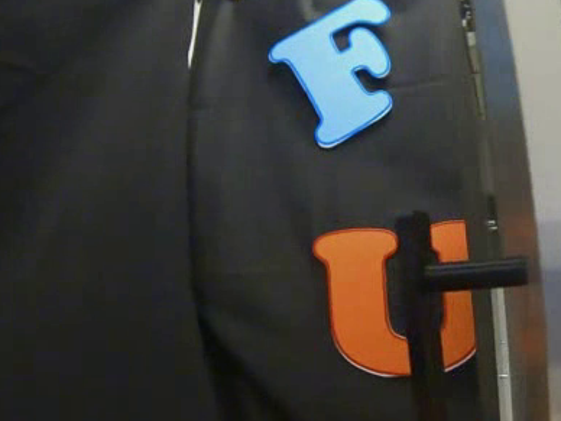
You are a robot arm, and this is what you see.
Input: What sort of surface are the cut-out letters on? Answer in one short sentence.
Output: They are on a black, cloth-like sheet with soft folds.
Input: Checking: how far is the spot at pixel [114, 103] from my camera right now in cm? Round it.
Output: 72 centimeters.
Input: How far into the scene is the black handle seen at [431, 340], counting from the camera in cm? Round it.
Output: 12 centimeters.
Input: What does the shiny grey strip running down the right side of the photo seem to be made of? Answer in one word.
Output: Metal
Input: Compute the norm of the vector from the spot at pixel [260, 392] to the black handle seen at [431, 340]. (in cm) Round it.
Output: 72 centimeters.
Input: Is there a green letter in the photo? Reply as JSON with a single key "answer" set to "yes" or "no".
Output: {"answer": "no"}
